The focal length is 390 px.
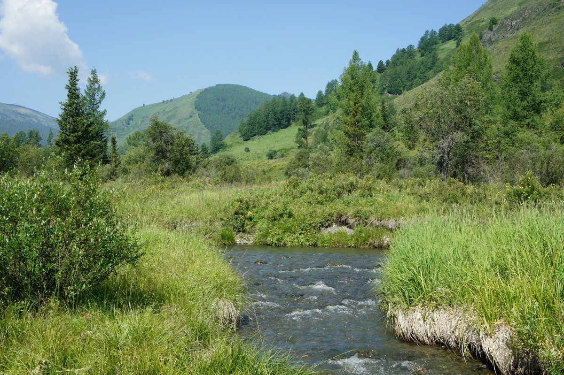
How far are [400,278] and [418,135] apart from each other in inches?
866

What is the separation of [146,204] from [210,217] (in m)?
3.09

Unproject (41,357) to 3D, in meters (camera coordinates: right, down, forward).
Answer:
(-2.22, 1.56, 3.55)

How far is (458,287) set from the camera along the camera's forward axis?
5.86 m

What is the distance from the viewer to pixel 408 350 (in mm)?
5977

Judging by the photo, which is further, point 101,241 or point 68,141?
point 68,141

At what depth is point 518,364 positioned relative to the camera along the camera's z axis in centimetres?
483

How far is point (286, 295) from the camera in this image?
9.07m

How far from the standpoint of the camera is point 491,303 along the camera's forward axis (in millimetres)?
5195

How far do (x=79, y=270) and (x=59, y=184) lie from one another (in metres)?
1.21

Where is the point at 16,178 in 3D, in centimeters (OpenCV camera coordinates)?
(-340, -12, 494)

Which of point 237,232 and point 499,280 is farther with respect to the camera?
point 237,232

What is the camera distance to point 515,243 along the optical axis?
596 cm

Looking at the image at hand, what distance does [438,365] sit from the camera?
17.9 feet

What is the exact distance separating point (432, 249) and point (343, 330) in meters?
2.12

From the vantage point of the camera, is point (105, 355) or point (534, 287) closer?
point (105, 355)

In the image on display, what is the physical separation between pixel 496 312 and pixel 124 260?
203 inches

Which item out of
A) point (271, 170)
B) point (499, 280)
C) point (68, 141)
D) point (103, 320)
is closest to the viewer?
point (103, 320)

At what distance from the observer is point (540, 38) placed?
79.9 m

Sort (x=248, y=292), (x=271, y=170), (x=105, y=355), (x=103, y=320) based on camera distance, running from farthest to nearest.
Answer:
(x=271, y=170) > (x=248, y=292) > (x=103, y=320) > (x=105, y=355)

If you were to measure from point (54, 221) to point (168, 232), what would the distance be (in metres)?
5.86

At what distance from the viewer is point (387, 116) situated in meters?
60.3

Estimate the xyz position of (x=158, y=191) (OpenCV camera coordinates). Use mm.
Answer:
(-6834, 234, 21406)
